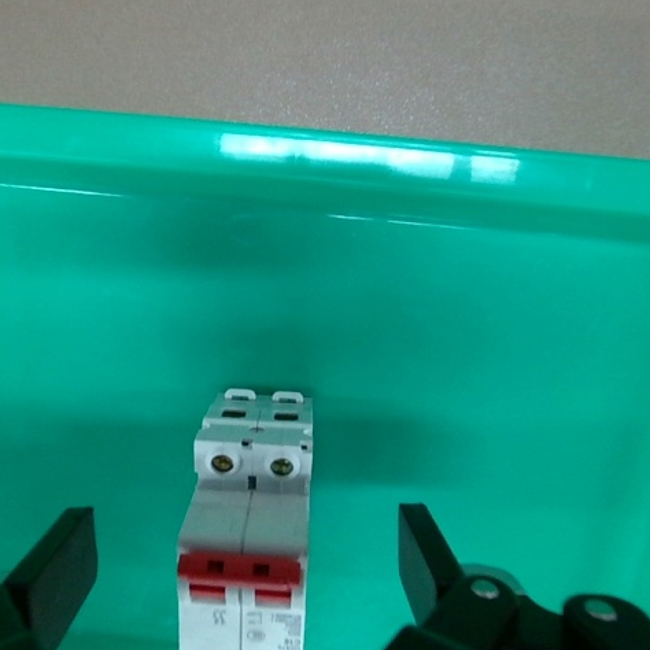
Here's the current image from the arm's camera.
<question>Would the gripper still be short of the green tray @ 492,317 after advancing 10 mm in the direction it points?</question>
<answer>Yes</answer>
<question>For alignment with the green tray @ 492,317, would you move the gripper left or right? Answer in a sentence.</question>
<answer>To grasp the green tray @ 492,317, the jaws have to slide right.</answer>
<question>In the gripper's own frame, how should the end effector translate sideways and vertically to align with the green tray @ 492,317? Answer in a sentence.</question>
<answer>In the end effector's frame, pointing the fingers straight at the green tray @ 492,317 calls for a shift of 85 mm to the right and 59 mm up.</answer>
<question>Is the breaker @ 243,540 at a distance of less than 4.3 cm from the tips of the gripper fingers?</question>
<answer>Yes</answer>
